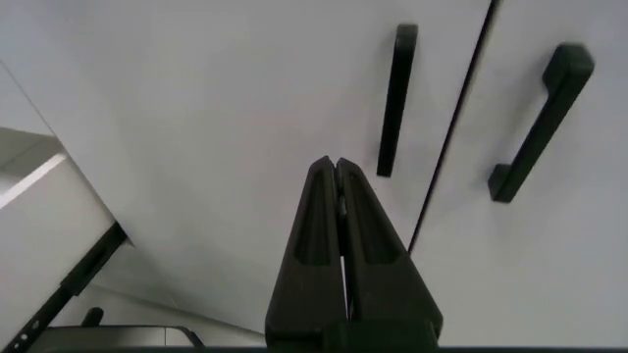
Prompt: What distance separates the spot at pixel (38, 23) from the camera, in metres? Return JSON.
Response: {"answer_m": 0.252}

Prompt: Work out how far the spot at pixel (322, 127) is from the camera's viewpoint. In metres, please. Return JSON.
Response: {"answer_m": 0.255}

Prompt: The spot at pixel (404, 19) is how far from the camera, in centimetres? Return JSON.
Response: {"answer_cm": 18.6}

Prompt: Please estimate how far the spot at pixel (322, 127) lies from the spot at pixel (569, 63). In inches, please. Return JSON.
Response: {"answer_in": 6.1}

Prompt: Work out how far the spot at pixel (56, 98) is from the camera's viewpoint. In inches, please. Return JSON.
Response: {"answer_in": 12.3}

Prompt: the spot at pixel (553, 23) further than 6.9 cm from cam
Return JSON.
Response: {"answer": true}

